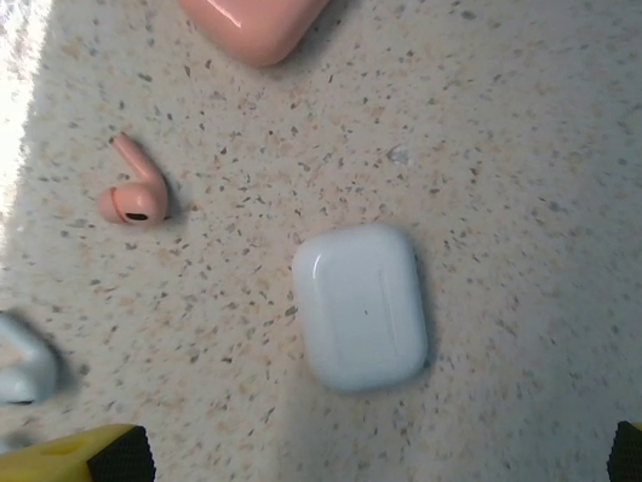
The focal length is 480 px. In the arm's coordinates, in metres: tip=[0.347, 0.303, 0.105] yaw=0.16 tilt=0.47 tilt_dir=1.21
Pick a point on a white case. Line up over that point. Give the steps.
White case: at (359, 305)
Spot straight below the gripper: (325, 359)
Error right in the picture ≈ 0.012 m
Error up in the picture ≈ 0.018 m
Picture right, in the arm's axes = (cos(yaw), sin(yaw)) = (cos(0.16), sin(0.16)) = (0.987, 0.159)
Picture up, in the arm's axes = (-sin(yaw), cos(yaw)) = (-0.159, 0.987)
Move = error right × picture right + error up × picture up = 0.012 × (0.987, 0.159) + 0.018 × (-0.159, 0.987) = (0.009, 0.020) m
New position = tip + move = (0.347, 0.303) + (0.009, 0.020) = (0.356, 0.323) m
Length of the move = √(0.009² + 0.020²) = 0.022 m
Already lined up (within 0.02 m)? 0.022 ≥ 0.02, so no
